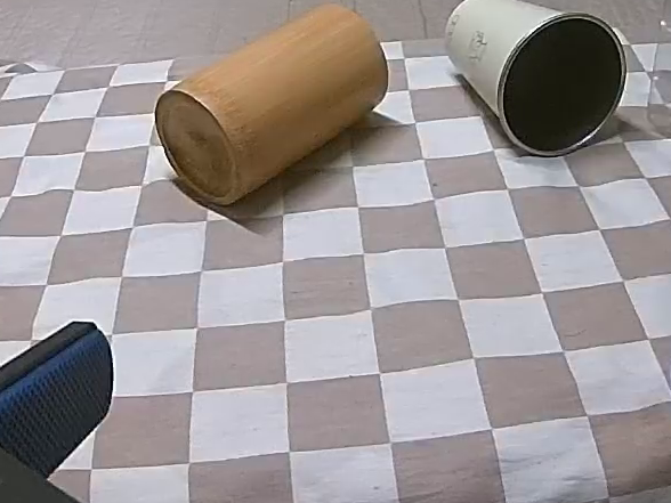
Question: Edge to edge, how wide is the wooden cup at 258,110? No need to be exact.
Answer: approx. 0.07 m

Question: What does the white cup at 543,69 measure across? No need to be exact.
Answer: approx. 0.10 m

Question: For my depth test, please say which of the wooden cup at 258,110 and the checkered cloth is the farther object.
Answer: the wooden cup

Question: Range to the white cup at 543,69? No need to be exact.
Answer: approx. 0.47 m

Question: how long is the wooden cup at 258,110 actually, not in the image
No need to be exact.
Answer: approx. 0.13 m

